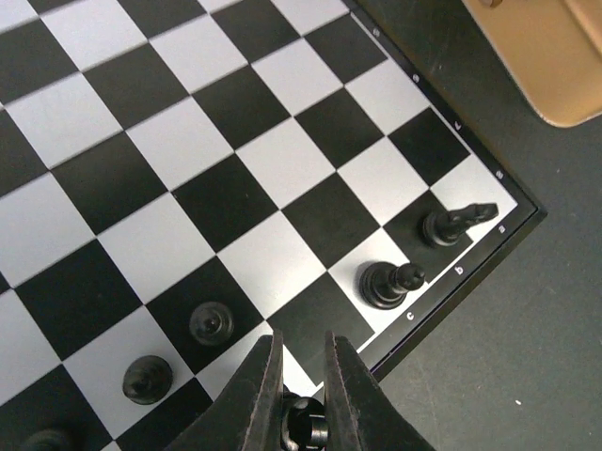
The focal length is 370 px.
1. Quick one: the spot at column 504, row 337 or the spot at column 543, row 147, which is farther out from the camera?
The spot at column 543, row 147.
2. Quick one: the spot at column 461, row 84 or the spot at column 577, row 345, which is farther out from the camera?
The spot at column 461, row 84.
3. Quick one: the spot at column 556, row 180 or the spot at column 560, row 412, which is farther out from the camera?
The spot at column 556, row 180.
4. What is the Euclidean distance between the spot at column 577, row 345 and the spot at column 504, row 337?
0.040 m.
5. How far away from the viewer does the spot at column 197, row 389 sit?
0.130 m.
